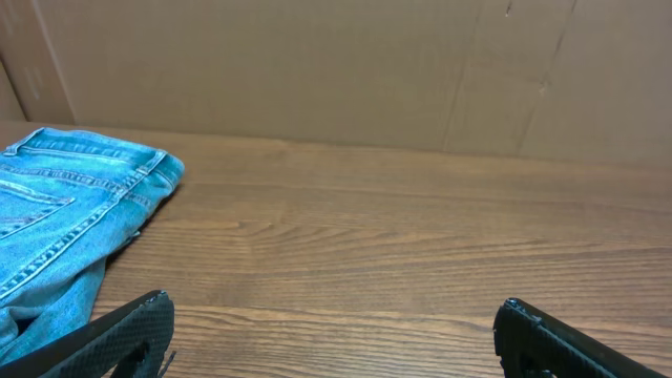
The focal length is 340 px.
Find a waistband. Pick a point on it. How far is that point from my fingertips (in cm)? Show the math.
Where the fingertips would meet: pixel (333, 310), depth ≈ 9.5 cm
Waistband: pixel (70, 142), depth ≈ 42.6 cm
Ahead = object depth - fingertip depth = 42.6 - 9.5 = 33.1 cm
Right of the fingertips ≈ -33.5 cm
Down from the fingertips ≈ -9.4 cm
Total distance = sqrt(ahead^2 + right^2 + down^2) = sqrt(33.1^2 + (-33.5)^2 + (-9.4)^2) = 48.0 cm
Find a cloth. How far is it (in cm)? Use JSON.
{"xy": [87, 182], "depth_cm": 36.2}
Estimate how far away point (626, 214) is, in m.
0.49
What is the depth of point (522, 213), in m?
0.47
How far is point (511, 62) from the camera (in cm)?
54.8
